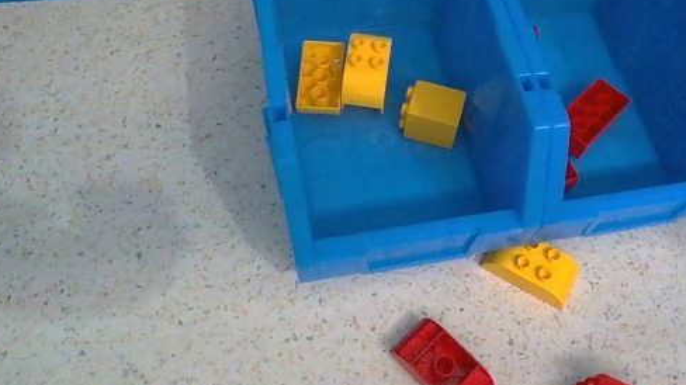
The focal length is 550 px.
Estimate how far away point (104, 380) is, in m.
0.332
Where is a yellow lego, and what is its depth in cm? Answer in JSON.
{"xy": [540, 269], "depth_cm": 36.9}
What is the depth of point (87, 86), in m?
0.421
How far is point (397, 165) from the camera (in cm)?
41.3
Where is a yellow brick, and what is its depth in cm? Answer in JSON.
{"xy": [369, 56], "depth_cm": 40.5}
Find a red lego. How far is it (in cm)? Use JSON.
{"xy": [437, 360], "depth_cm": 34.1}
